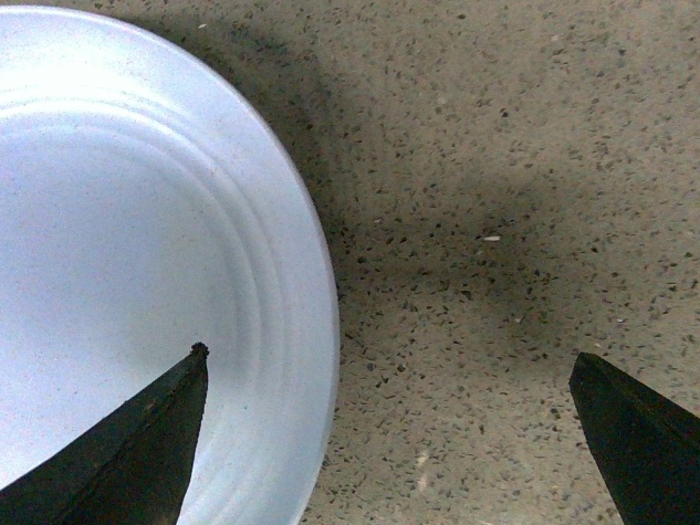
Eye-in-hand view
Find the distance between the light blue plate at 127,250 and the camera. Report lengths in millimeters. No need to be exact. Write numbers in words.
=> One hundred fifty-four millimetres
Please determine how far apart the spot at 234,503 and the light blue plate at 127,250 are. Report lengths in millimeters. No need to be exact. Write numbers in words.
=> Ninety-two millimetres
how far is it the spot at 400,474 to the spot at 21,104
Report lengths in millimeters. No need to be exact. Write numbers in words.
=> One hundred eighty-eight millimetres
